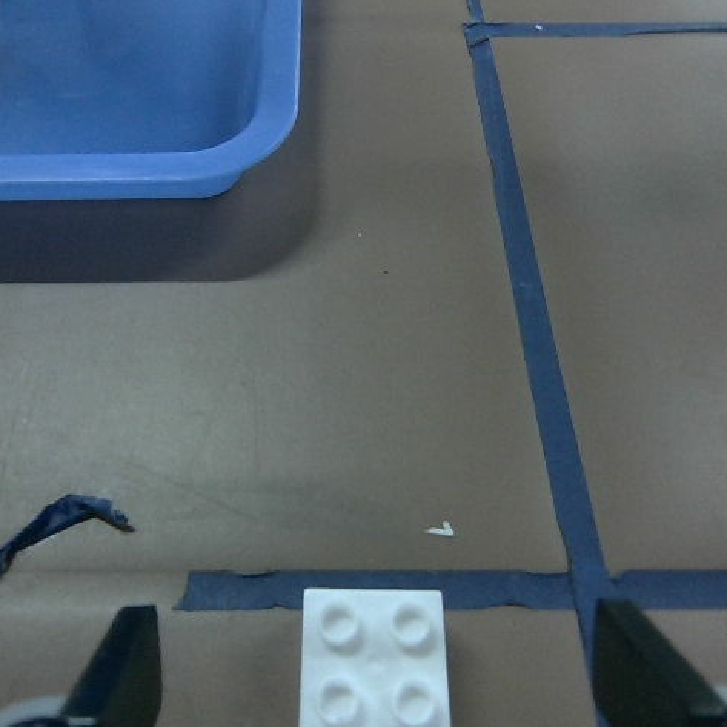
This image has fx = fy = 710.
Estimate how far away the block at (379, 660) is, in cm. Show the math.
Real size ≈ 3.1 cm
Edge pixels: (302, 660), (444, 660)
Size in pixels = 444 - 302 = 142 px
Distance = focal length · real size / size in pixels = 710 · 3.1 / 142 = 15.5 cm
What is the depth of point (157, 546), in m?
0.191
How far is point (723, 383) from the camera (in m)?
0.215
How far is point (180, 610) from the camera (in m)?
0.182
